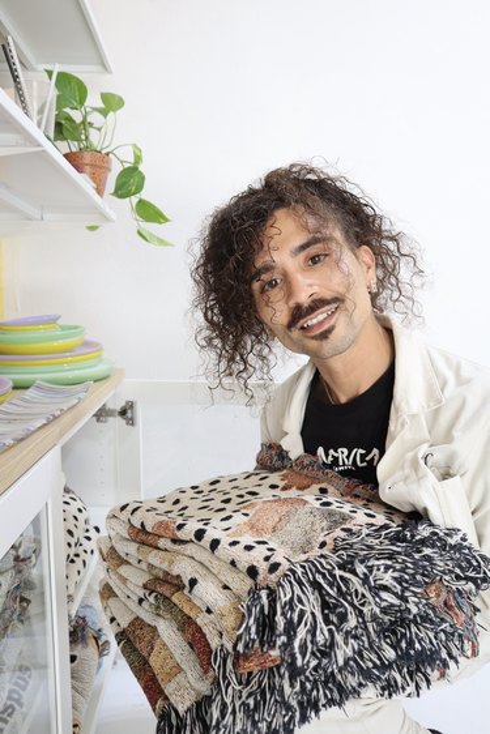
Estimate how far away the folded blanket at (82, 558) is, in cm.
151.8
